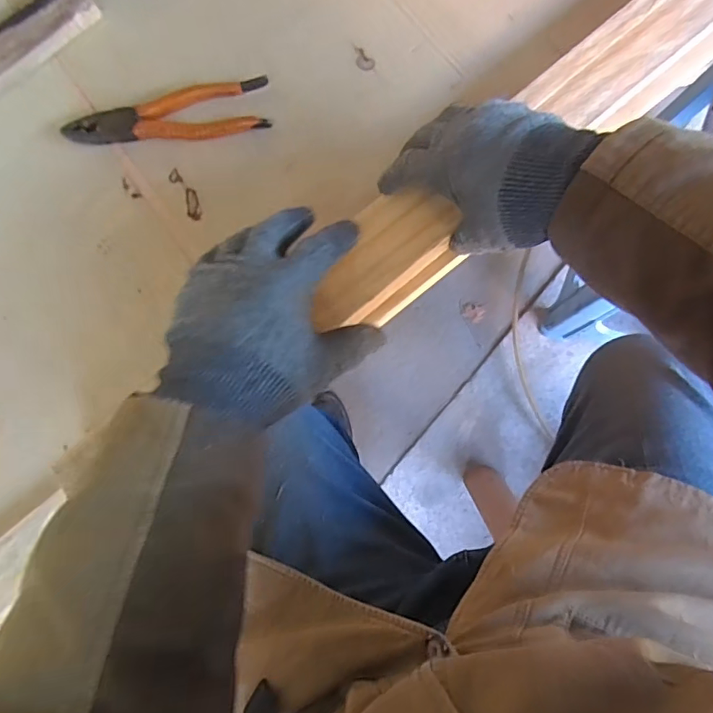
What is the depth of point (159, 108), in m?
0.474
